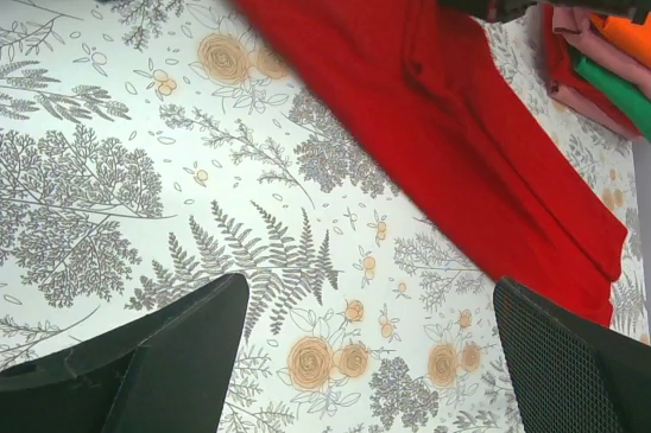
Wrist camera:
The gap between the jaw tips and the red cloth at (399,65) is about 14.0 in.
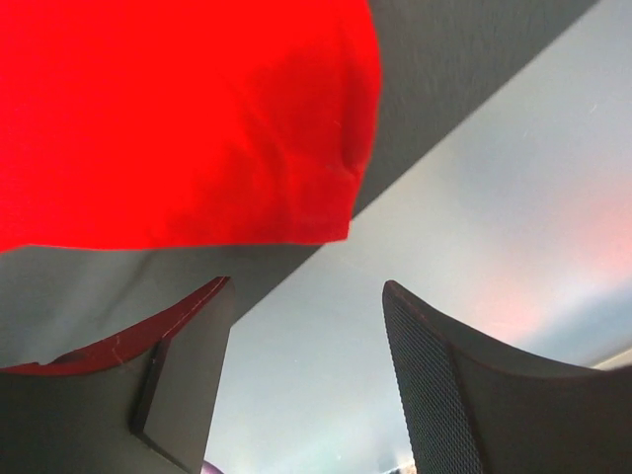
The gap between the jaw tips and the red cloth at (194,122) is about 2.8 in.
